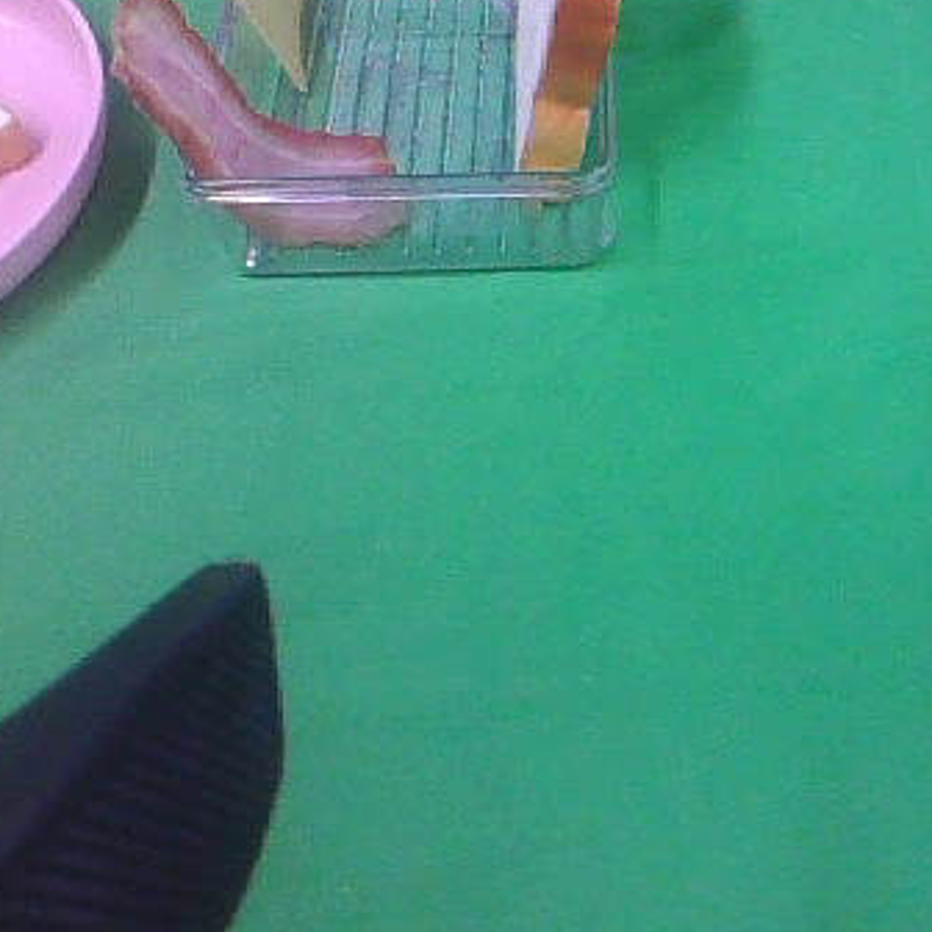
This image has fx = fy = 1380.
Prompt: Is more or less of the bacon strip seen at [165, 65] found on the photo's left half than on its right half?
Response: more

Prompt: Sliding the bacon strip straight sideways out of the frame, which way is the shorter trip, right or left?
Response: left

